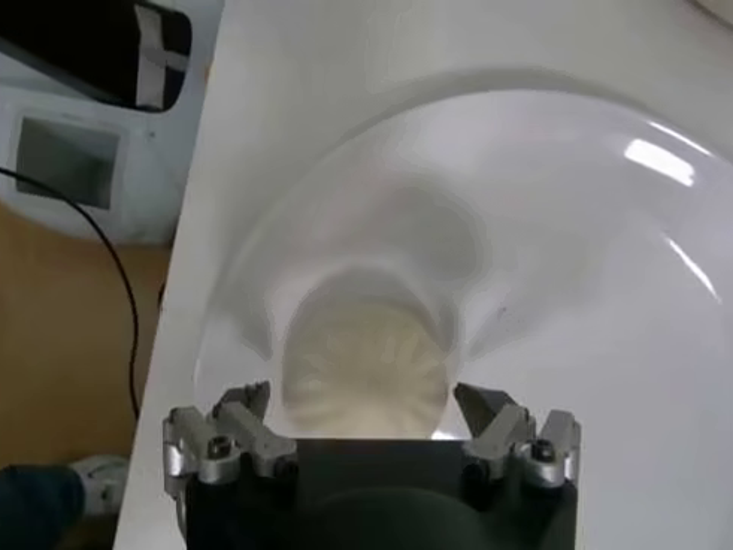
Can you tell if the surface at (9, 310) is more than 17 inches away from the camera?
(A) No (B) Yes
B
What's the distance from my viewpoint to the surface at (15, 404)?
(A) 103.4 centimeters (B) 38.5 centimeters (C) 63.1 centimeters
A
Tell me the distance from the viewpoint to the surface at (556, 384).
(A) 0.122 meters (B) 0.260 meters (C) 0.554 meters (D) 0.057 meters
B
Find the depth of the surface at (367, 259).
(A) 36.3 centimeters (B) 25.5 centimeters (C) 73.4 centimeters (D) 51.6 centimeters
B
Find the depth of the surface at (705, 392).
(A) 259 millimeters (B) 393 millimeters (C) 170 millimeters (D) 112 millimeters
A
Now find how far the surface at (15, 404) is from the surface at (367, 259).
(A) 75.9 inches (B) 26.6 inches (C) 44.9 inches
C
